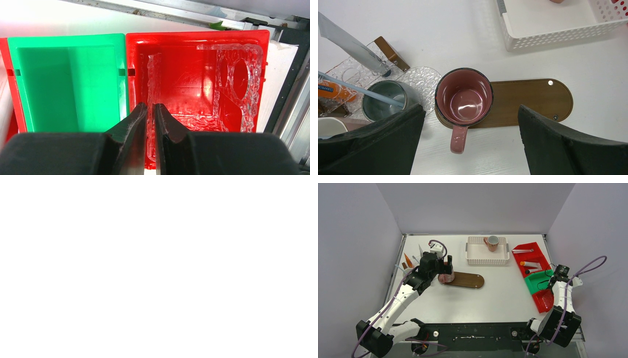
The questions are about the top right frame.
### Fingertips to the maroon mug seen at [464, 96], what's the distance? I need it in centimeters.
Around 20.0 centimeters to the maroon mug seen at [464, 96].

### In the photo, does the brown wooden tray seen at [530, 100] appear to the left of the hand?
no

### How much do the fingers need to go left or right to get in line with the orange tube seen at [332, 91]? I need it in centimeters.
Looks like 26.6 centimeters to the left.

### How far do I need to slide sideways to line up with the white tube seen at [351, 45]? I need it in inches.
I'd say 7.6 inches to the left.

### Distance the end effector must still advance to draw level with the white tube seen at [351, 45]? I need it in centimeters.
The white tube seen at [351, 45] is 12.7 centimeters ahead.

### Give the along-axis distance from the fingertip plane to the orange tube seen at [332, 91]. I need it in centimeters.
10.0 centimeters more.

